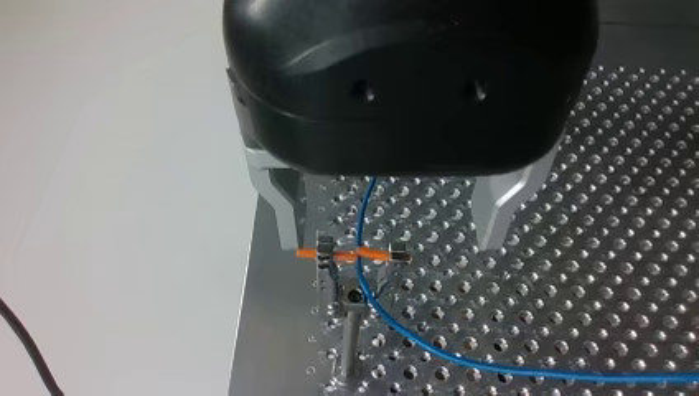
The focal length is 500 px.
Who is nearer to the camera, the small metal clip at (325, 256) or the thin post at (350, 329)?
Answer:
The small metal clip
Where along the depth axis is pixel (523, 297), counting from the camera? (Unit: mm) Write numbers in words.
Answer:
Three hundred forty-seven millimetres
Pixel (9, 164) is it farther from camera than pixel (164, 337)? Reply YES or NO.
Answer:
YES
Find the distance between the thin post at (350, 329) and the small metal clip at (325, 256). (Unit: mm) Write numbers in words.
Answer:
Seventy-three millimetres
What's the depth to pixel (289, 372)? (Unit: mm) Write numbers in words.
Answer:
Three hundred fifteen millimetres
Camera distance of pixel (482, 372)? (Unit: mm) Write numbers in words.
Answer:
Three hundred nineteen millimetres
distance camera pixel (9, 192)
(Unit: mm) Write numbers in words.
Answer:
Three hundred seventy-nine millimetres
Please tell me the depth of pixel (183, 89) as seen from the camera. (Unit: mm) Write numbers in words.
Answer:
Four hundred forty-four millimetres
